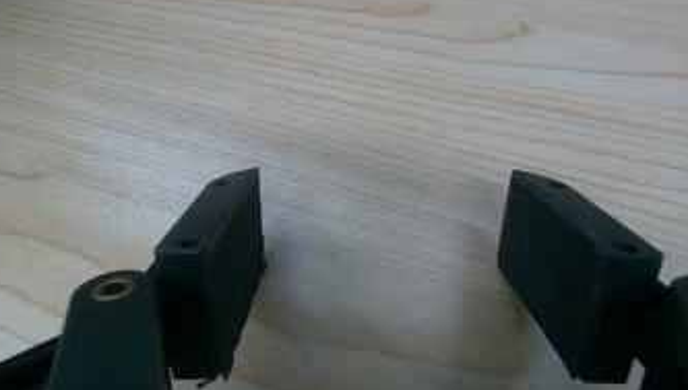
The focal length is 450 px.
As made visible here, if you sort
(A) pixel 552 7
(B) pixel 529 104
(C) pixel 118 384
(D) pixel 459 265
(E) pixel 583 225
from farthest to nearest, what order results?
1. (A) pixel 552 7
2. (B) pixel 529 104
3. (D) pixel 459 265
4. (E) pixel 583 225
5. (C) pixel 118 384

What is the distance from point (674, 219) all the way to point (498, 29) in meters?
0.075

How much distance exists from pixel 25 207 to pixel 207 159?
0.047 m

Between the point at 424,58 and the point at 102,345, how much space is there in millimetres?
118

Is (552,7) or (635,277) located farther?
(552,7)

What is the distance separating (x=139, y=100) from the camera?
0.131 meters

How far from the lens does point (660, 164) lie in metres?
0.120

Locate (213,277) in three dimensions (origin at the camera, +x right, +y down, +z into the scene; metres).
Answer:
(-0.019, 0.012, 0.066)

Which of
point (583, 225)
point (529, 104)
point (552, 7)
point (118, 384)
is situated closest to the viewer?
point (118, 384)

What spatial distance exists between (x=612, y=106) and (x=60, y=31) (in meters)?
0.174

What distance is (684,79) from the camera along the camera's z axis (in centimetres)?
13.5

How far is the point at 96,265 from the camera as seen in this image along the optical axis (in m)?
0.107

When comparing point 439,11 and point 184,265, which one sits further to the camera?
point 439,11

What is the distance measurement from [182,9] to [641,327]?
153mm

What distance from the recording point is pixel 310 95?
0.431ft

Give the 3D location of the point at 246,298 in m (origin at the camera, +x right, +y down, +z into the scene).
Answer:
(-0.018, 0.019, 0.082)

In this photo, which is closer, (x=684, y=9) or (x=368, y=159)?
(x=368, y=159)

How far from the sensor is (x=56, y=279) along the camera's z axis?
0.105 metres

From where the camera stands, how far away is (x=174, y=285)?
65 mm

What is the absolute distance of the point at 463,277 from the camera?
106 millimetres

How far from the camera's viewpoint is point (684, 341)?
56 mm

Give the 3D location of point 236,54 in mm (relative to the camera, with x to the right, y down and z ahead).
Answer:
(-34, -44, 140)

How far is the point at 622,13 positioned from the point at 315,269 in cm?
13.4
